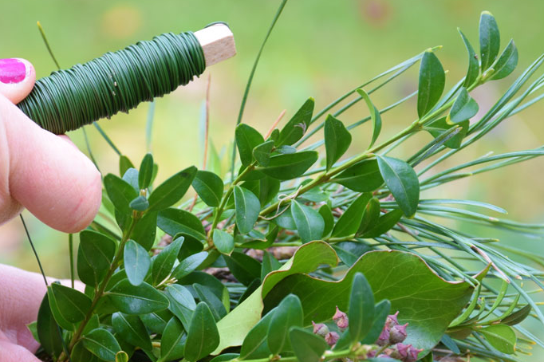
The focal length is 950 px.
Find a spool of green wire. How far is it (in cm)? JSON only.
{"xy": [125, 77], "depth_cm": 37.8}
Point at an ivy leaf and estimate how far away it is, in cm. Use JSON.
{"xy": [391, 286], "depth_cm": 34.4}
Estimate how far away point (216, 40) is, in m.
0.378
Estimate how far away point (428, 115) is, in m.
0.357
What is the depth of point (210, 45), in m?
0.379
